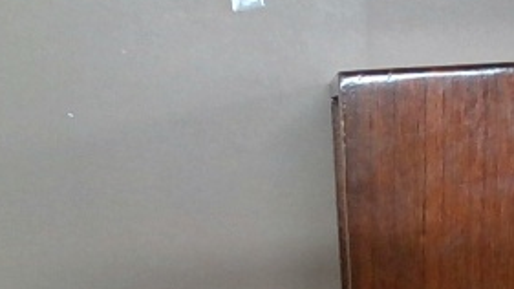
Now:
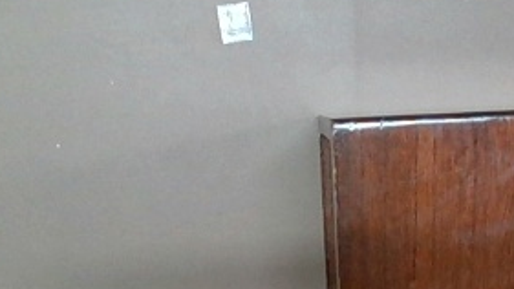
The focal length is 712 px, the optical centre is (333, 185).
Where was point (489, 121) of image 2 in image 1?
[499, 73]
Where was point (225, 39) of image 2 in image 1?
[236, 6]
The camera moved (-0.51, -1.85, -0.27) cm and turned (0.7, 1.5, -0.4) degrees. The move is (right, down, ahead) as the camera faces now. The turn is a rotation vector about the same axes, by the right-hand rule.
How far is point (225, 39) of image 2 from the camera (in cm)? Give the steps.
Match in image 1: (236, 6)
Lens distortion: small
With the camera's turn undone = (236, 6) rotated by (-0.7, -1.5, 0.4) degrees = (218, 14)
Disparity in y = 14 - 39 = -25 px
Pixels from centre = 14 - 185 = -171 px
Depth = (focal length * move down - pixels from centre * move ahead) / disparity = (712 * (-1.85) - (-171) * (-0.27)) / (-25) = (-1317.2 - 46.17) / (-25) = -1363.37 / (-25) = 54.5 cm
